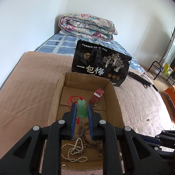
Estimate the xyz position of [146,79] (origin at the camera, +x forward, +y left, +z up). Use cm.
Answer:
(52.8, -45.8, 5.5)

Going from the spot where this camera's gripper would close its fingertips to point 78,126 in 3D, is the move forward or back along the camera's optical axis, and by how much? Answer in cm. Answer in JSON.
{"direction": "forward", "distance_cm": 7.4}

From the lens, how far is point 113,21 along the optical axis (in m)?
1.066

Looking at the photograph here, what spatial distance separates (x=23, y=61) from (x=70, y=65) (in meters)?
0.246

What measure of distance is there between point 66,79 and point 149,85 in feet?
1.820

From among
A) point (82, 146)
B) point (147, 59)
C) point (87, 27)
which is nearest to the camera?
point (82, 146)

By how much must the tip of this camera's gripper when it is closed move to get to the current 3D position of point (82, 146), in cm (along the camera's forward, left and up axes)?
(3.0, -0.1, -11.0)

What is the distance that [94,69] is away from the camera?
12.53 inches

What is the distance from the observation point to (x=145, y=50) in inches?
58.47

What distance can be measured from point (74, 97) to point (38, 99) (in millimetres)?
119

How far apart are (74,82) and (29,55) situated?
306 millimetres

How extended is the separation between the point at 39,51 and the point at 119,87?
0.525m

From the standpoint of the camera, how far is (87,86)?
0.970ft

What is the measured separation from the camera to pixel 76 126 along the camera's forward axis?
0.206 meters

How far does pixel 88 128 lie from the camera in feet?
0.686

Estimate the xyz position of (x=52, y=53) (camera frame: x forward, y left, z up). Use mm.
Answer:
(459, 220, 216)

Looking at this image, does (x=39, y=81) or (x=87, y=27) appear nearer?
(x=39, y=81)

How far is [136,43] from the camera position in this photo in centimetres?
137.7

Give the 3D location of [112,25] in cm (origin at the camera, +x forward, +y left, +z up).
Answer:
(76.4, -31.8, 73.7)

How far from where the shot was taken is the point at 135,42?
53.71 inches

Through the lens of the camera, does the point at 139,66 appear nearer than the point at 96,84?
No

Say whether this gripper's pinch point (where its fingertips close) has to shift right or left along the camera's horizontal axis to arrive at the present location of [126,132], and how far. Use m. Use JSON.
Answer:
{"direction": "right", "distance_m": 0.047}

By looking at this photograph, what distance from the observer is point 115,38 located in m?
1.330

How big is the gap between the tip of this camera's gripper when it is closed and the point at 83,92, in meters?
0.161

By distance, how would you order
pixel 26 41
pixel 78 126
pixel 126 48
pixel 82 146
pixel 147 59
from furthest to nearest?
pixel 147 59 > pixel 126 48 > pixel 26 41 > pixel 78 126 > pixel 82 146

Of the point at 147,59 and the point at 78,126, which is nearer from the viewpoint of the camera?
the point at 78,126

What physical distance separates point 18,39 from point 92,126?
0.461 metres
